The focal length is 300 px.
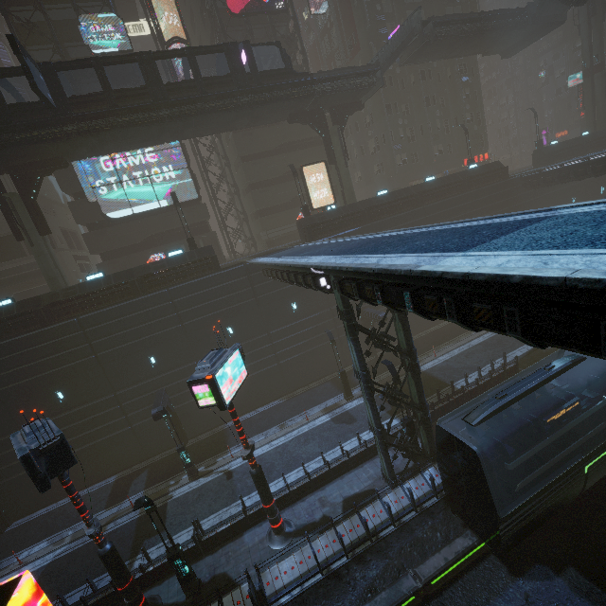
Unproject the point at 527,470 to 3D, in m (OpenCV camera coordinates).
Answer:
(8.99, 6.68, 12.12)

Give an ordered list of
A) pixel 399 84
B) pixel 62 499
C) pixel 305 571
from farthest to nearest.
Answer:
pixel 399 84, pixel 62 499, pixel 305 571

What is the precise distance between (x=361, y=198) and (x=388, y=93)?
13839 mm

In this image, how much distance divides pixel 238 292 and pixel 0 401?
1700cm

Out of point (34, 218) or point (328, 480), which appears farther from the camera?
point (34, 218)

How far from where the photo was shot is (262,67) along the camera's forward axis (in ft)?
101

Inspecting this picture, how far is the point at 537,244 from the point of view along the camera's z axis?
481 cm

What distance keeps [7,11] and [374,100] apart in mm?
34899

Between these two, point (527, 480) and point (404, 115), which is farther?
point (404, 115)

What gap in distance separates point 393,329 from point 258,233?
66.8 feet

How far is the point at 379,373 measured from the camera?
84.2 feet

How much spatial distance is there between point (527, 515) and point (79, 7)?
44.9 meters

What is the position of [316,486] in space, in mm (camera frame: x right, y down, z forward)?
(739, 9864, 16312)

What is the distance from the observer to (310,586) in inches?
475

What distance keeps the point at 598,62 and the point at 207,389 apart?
197ft

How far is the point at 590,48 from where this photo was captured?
38906mm

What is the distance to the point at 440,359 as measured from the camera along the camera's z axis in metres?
25.0

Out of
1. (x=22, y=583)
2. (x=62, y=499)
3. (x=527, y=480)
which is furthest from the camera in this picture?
(x=62, y=499)

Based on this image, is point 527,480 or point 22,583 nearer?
point 527,480

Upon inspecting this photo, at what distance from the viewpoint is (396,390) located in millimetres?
14148

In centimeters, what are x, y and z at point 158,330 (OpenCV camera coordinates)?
(-1071, 207, 2247)

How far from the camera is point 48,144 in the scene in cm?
2005

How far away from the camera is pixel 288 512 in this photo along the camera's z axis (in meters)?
15.5
